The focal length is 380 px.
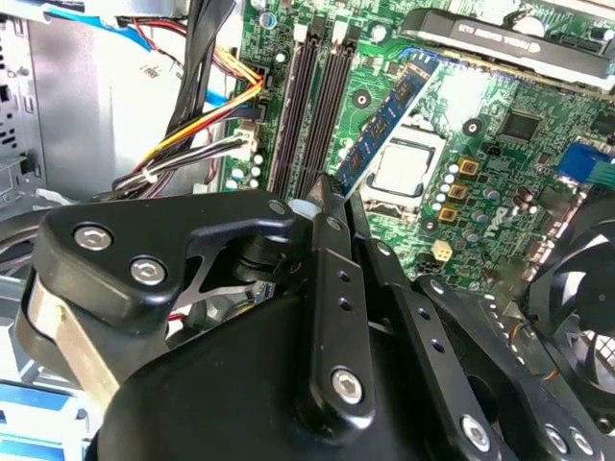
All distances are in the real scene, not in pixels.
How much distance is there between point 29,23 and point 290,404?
0.301m

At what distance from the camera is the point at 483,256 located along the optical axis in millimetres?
296

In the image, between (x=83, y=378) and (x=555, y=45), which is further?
(x=555, y=45)

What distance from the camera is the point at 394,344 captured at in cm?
9.2

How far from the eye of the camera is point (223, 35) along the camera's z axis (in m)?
0.229

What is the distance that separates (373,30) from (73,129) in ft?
0.731

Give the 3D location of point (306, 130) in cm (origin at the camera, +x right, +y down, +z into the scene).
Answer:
(0.0, -6.4, 25.2)

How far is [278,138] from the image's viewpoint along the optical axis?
24.1cm

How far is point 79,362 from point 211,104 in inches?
6.62

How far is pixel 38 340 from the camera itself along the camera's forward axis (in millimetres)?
81

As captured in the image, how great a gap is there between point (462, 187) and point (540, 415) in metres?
0.197

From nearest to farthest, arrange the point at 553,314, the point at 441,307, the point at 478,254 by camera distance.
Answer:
the point at 441,307, the point at 553,314, the point at 478,254

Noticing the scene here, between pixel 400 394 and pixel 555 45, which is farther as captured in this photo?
pixel 555 45

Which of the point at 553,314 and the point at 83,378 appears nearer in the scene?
the point at 83,378

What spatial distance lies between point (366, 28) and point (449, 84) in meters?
0.062

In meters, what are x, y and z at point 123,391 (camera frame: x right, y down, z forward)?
(-0.029, 0.026, 0.059)

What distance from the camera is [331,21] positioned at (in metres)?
0.213

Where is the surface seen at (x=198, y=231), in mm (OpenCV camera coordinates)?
(-26, 1, 93)

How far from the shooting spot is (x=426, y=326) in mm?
91

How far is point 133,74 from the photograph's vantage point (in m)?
0.258

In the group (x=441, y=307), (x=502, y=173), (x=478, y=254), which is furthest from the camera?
(x=478, y=254)

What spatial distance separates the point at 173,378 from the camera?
6.2 cm

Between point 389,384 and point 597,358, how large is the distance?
182mm
